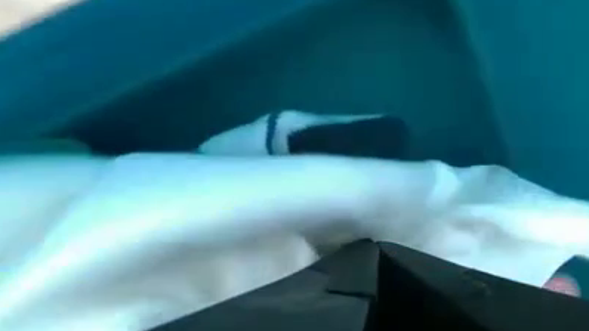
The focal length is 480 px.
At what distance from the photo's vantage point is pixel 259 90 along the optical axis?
0.13m

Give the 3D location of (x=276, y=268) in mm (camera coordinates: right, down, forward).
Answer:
(-4, 24, 111)

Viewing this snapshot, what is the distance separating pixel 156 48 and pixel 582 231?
0.12 meters

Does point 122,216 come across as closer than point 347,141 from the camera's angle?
Yes

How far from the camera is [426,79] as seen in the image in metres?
0.13

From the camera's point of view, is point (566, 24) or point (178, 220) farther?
point (566, 24)

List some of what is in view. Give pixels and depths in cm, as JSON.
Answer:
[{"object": "white cloths", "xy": [225, 207], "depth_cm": 10.6}]

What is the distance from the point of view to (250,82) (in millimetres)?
128

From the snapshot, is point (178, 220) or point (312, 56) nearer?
point (178, 220)

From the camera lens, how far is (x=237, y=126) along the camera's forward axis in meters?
0.13

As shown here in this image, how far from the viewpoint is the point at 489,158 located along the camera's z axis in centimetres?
13.9

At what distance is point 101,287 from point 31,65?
0.189ft

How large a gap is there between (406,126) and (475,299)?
0.267ft

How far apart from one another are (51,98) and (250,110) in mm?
50

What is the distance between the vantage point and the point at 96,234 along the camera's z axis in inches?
4.18

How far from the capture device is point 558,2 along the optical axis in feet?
0.42

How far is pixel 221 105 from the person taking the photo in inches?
5.10

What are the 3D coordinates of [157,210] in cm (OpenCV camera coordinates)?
(-3.0, 1.0, 10.7)
